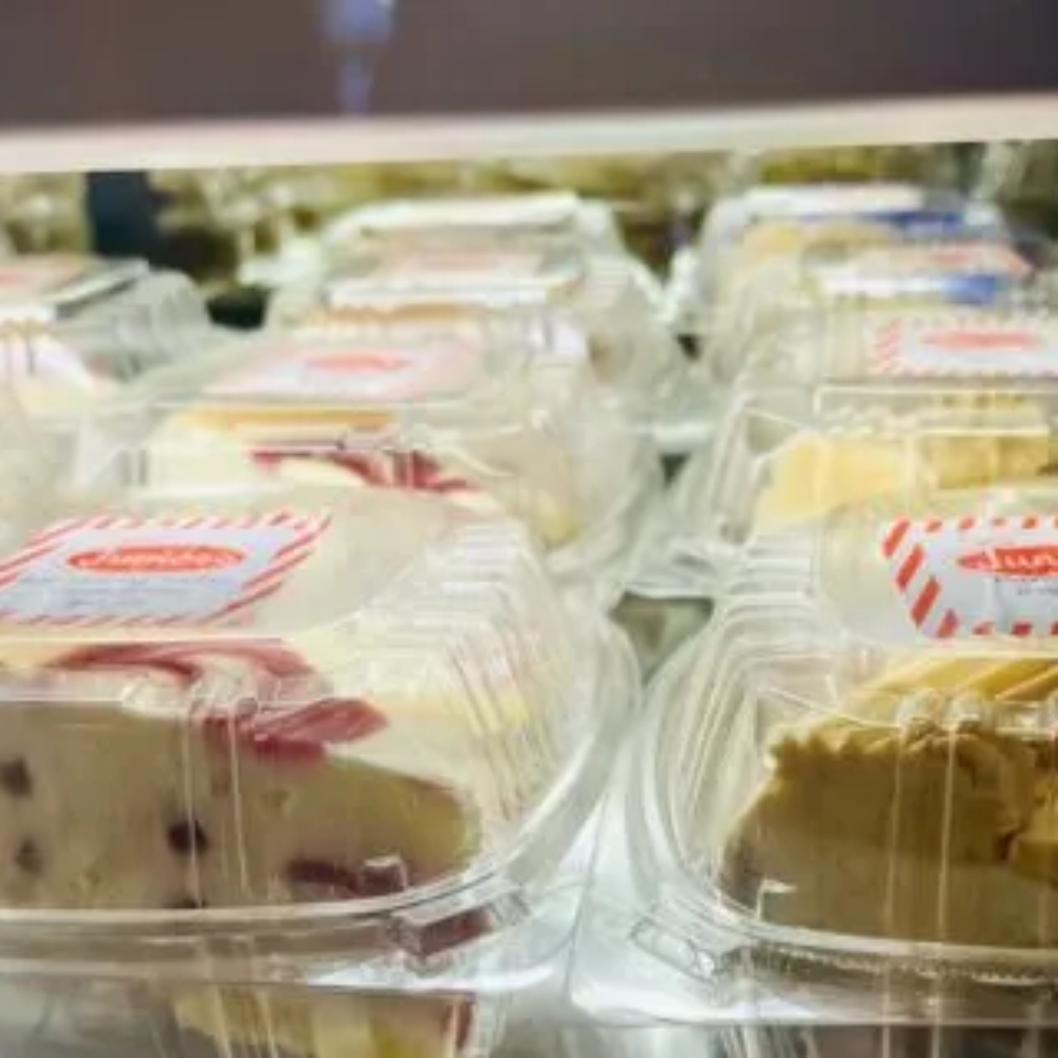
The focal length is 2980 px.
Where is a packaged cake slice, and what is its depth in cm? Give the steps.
Location: (411, 434)
Endpoints: (140, 395), (656, 467)
Size in pixels = sqrt((656 - 140)**2 + (467 - 395)**2) = 521 px
Physical size ~ 13.3 cm
Distance = focal length * physical size / size in pixels = 2980 * 13.3 / 521 = 76.1 cm
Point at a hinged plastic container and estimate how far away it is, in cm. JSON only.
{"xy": [934, 451], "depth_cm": 72.0}
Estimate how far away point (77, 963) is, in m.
0.568
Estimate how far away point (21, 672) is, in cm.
58.2
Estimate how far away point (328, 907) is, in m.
0.571
